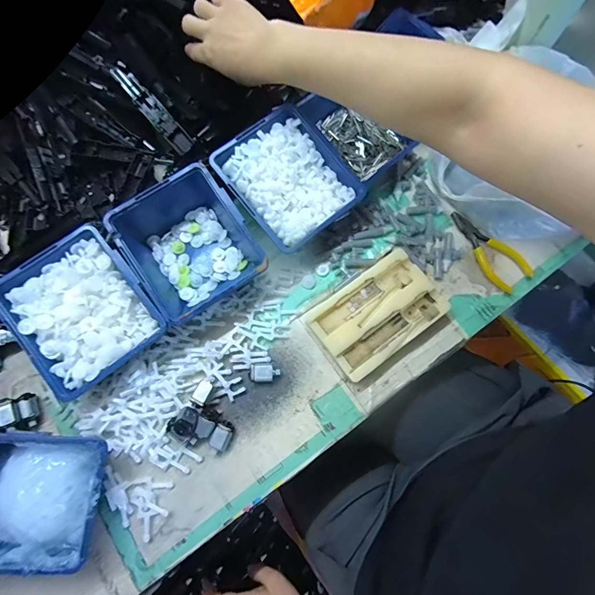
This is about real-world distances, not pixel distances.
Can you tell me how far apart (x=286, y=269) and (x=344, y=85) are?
0.194 metres

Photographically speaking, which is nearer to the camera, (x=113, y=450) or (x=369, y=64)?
(x=369, y=64)

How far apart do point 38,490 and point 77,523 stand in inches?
1.85

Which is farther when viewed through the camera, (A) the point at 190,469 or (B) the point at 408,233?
(B) the point at 408,233

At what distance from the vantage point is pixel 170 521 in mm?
337

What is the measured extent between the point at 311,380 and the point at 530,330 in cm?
51.1

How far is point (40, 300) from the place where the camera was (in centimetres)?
34.0

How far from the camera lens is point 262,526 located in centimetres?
59.7

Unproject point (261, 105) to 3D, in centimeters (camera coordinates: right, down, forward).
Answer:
(-4.9, -26.0, 45.7)

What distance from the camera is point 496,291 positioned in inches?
15.69

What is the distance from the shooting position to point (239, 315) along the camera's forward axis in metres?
0.385

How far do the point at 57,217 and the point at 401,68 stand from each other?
412mm

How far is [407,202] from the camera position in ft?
1.404

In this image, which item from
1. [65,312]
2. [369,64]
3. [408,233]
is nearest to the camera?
[369,64]

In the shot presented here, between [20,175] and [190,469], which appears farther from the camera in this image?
[20,175]

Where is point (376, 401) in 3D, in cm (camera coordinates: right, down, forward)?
(8.6, 11.2, 36.5)

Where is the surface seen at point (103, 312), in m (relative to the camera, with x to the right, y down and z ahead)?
(-0.201, 0.016, 0.349)

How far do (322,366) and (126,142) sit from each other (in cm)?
36.0

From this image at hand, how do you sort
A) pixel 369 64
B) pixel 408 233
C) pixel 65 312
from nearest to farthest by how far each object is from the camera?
pixel 369 64 < pixel 65 312 < pixel 408 233

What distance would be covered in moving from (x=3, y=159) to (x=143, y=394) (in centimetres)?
33.8

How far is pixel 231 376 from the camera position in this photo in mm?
371

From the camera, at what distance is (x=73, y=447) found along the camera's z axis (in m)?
0.330

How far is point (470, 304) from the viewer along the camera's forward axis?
0.396m
